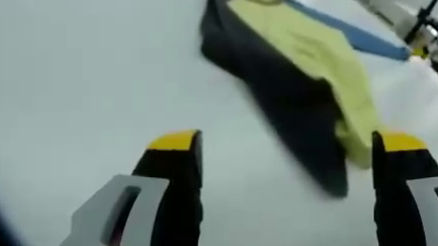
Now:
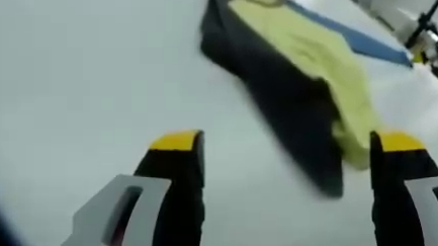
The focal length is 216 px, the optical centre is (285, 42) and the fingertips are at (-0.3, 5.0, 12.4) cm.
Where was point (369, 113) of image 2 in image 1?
[371, 112]
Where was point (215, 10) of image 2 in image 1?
[214, 10]
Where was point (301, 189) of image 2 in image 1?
[304, 189]
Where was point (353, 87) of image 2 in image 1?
[354, 86]
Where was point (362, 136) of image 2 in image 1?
[365, 135]
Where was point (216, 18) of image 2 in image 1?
[215, 18]
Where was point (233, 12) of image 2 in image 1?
[232, 12]
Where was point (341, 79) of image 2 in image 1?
[342, 78]
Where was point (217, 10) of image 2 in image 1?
[216, 10]
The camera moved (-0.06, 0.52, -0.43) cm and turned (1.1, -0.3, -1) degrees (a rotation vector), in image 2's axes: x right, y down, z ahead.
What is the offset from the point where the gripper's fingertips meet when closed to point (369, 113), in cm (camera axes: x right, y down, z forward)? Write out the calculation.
In image 1: (371, 112)
Lens distortion: too large to triangulate
Depth by eye ≈ 26.3 cm
Right of the camera ≈ 11.3 cm
Down from the camera ≈ 9.5 cm
Offset = (right, down, depth) - fingertips = (11.3, 9.5, 26.3) - (-0.3, 5.0, 12.4) = (11.6, 4.5, 13.9) cm
Between the fingers? no
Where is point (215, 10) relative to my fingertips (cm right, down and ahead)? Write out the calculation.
In image 1: (214, 10)
Lens distortion: small
With the camera's turn undone = (214, 10) rotated by (-1.1, 0.3, 1) degrees = (216, 13)
Disparity in y = 13 - 10 = 3 px, too small to triangulate
Depth by eye ≈ 33.4 cm
Right of the camera ≈ -11.3 cm
Down from the camera ≈ -5.2 cm
Offset = (right, down, depth) - fingertips = (-11.3, -5.2, 33.4) - (-0.3, 5.0, 12.4) = (-11.0, -10.2, 21.0) cm
Between the fingers? no
